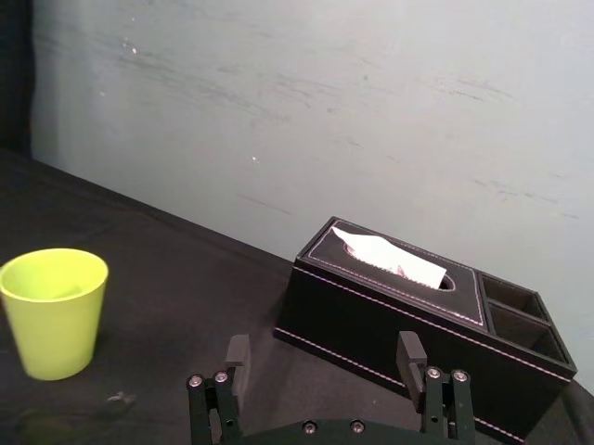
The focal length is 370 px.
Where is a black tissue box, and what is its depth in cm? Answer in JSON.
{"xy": [481, 324], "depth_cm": 30.0}
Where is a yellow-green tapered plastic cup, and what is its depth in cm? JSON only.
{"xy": [52, 287], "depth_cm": 28.0}
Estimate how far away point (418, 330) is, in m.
0.308
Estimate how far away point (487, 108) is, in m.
0.585
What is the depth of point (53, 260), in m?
0.274
